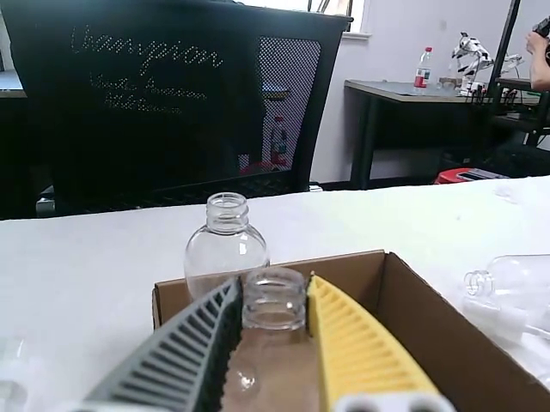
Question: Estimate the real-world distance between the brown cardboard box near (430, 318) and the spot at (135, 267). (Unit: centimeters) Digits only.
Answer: 21.7

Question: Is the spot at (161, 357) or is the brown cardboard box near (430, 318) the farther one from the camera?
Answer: brown cardboard box near (430, 318)

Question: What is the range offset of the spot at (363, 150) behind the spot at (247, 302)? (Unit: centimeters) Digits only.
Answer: 241.4

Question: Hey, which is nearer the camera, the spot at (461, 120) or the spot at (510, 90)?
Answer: spot at (510, 90)

